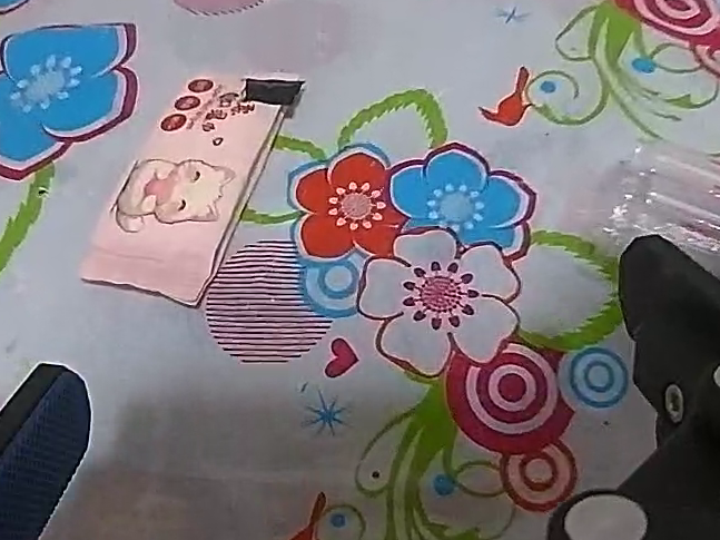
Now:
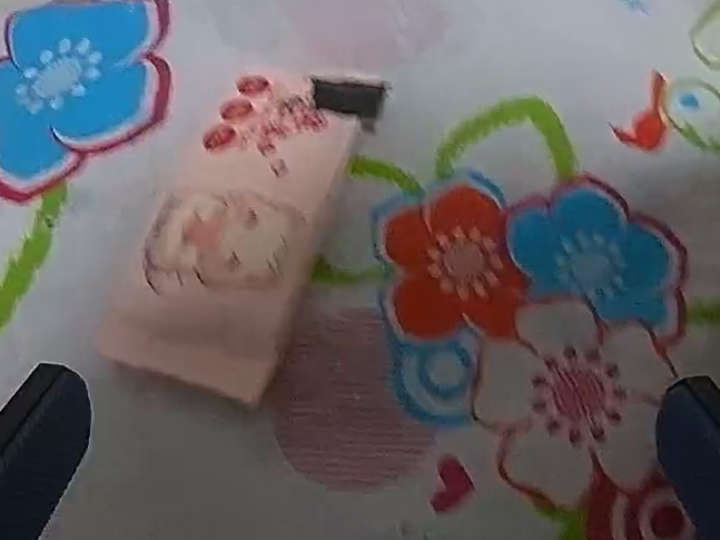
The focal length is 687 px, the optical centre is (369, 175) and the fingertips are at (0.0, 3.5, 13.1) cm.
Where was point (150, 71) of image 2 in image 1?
[120, 79]
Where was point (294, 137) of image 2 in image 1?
[230, 119]
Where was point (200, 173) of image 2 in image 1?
[158, 147]
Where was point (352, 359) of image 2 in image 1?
[268, 272]
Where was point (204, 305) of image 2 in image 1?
[159, 238]
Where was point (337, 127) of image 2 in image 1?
[263, 112]
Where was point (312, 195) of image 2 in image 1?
[242, 160]
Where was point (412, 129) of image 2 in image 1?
[322, 114]
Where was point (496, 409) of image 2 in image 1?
[376, 305]
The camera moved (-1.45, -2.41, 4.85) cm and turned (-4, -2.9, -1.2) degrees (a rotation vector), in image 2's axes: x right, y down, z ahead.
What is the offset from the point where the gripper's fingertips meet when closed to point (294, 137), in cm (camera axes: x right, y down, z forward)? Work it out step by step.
Match in image 1: (230, 119)
Lens distortion: small
Without the rotation = (230, 119) rotated by (4, 2.9, 1.2) degrees = (267, 69)
Disparity in y = 69 - 137 = -68 px
Pixels from centre = 69 - 175 = -106 px
Depth = (focal length * move down - pixels from centre * move ahead) / disparity = (687 * (-2.41) - (-106) * 4.85) / (-68) = (-1655.67 - (-514.1)) / (-68) = -1141.57 / (-68) = 16.8 cm
Right of the camera = (x - centre x) * depth / focal length = (294 - 369) * 16.8 / 687 = -1.8 cm
Down from the camera = (y - centre y) * depth / focal length = (137 - 175) * 16.8 / 687 = -0.9 cm
Offset = (right, down, depth) - fingertips = (-1.8, -0.9, 16.8) - (0.0, 3.5, 13.1) = (-1.8, -4.4, 3.7) cm
Between the fingers? no
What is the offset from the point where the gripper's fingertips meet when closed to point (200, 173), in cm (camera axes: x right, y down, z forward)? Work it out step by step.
Match in image 1: (158, 147)
Lens distortion: small
Without the rotation = (158, 147) rotated by (4, 2.9, 1.2) degrees = (196, 95)
Disparity in y = 95 - 173 = -78 px
Pixels from centre = 95 - 175 = -80 px
Depth = (focal length * move down - pixels from centre * move ahead) / disparity = (687 * (-2.41) - (-80) * 4.85) / (-78) = (-1655.67 - (-388)) / (-78) = -1267.67 / (-78) = 16.3 cm
Right of the camera = (x - centre x) * depth / focal length = (200 - 369) * 16.3 / 687 = -4.0 cm
Down from the camera = (y - centre y) * depth / focal length = (173 - 175) * 16.3 / 687 = 0.0 cm
Offset = (right, down, depth) - fingertips = (-4.0, 0.0, 16.3) - (0.0, 3.5, 13.1) = (-4.0, -3.5, 3.2) cm
Between the fingers? no
